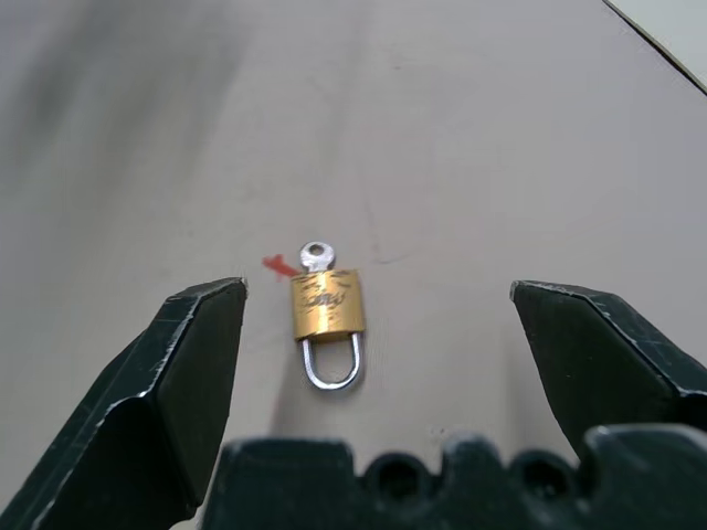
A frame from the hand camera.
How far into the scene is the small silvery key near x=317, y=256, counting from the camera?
15.3cm

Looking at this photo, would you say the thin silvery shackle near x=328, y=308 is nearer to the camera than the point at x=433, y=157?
yes

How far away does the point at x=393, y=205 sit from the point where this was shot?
16.5cm

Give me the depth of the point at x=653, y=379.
6.1cm

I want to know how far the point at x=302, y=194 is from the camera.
16.7cm

